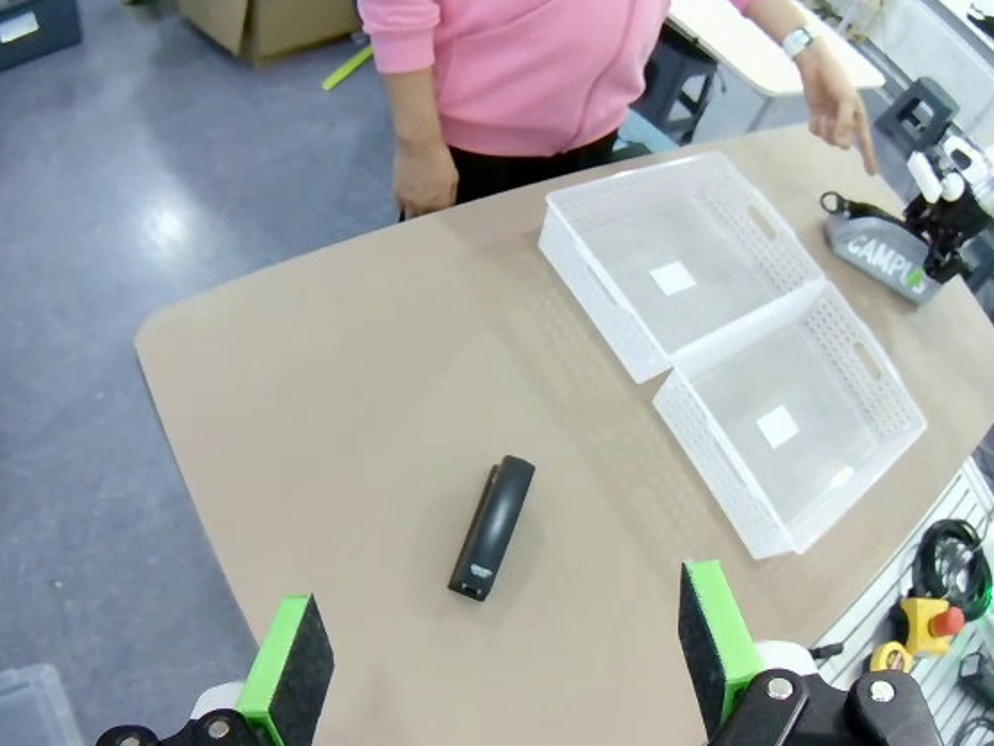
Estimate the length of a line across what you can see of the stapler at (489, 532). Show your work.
Actual size ≈ 12.0 cm
Endpoints: (466, 597), (517, 458)
Apparent size = √((517 - 466)² + (597 - 458)²) = 148 px
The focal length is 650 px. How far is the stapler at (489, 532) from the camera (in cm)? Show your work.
Distance from the camera = focal length × actual size / apparent size = 650 × 12.0 / 148 = 52.7 cm
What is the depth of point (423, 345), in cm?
61.9
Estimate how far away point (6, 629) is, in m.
1.170
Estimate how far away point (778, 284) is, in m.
0.726
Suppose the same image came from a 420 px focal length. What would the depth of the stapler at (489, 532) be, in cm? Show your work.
Distance from the camera = focal length × actual size / apparent size = 420 × 12.0 / 148 = 34.1 cm
